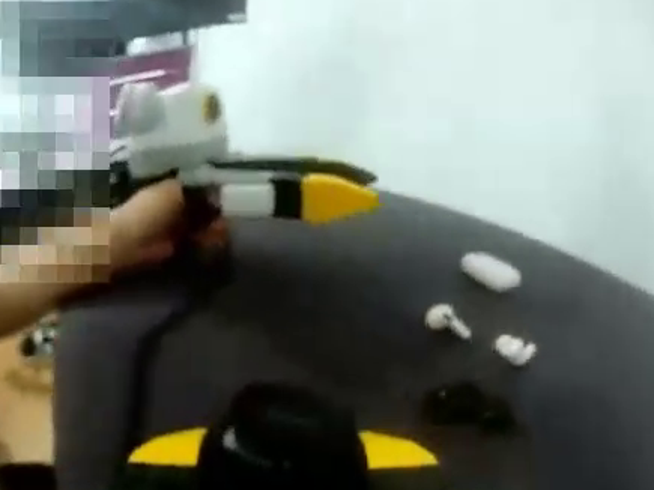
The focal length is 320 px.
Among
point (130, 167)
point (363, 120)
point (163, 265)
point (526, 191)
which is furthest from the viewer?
point (363, 120)

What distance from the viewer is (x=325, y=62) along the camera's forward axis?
893 millimetres

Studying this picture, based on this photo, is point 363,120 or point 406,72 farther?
point 363,120

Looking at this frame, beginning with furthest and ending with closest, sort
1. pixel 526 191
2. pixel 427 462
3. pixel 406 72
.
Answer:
pixel 406 72 > pixel 526 191 > pixel 427 462

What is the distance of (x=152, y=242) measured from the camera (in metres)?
0.22

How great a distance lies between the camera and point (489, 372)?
159 mm

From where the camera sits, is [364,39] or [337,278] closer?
[337,278]

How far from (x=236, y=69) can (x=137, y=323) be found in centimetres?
152.2

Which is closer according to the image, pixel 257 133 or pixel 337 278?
pixel 337 278

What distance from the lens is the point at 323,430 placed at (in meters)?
0.09

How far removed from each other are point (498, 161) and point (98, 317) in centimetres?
67.7

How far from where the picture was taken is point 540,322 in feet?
0.71

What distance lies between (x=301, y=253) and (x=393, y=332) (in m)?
0.15

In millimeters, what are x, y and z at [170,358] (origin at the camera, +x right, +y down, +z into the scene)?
(-85, 61, 151)

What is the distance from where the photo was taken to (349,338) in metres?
0.18

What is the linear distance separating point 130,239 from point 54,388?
0.13 meters

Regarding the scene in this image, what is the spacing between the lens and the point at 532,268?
0.35m

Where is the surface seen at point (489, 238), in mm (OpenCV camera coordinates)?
(260, -18, 462)

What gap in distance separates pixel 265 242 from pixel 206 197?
0.498 feet

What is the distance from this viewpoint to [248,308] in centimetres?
20.9

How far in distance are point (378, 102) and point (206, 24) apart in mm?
465

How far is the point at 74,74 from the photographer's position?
520 mm

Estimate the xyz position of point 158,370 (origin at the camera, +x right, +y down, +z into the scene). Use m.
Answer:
(-0.087, 0.064, 0.139)
